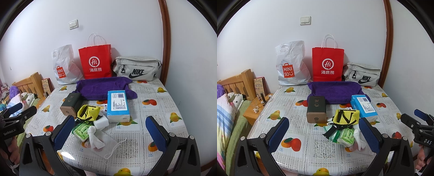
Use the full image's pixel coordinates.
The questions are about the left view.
Of the tissue pack seen at (117,104) and the white sponge seen at (101,123), the more remote from the camera is the tissue pack.
The estimated distance from the tissue pack seen at (117,104) to the white sponge seen at (101,123) is 0.106 m.
In this image, the depth of the spot at (72,134) is roughly 0.293 m.
The camera sees the spot at (44,93) at a depth of 0.777 m.
Judging by eye, the spot at (169,44) is 0.496 m from the camera.
The distance from the camera to the spot at (82,87) comes out to 0.594 m.
